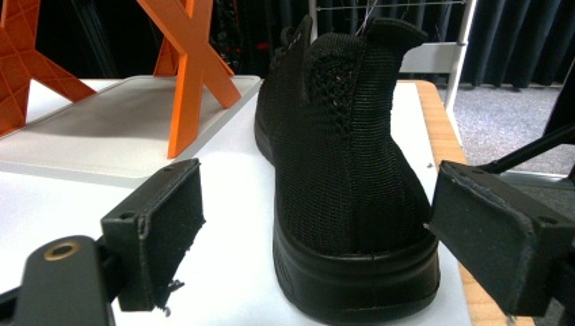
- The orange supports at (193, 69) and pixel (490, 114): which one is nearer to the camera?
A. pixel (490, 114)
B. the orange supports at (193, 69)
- B. the orange supports at (193, 69)
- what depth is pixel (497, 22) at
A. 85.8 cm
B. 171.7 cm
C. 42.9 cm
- B. 171.7 cm
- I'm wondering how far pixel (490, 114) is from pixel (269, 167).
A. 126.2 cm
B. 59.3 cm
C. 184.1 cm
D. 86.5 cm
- C. 184.1 cm
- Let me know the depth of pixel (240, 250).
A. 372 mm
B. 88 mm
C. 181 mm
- C. 181 mm
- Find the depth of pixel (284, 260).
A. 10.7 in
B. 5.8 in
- B. 5.8 in
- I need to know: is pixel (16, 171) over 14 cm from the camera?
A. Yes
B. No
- A. Yes
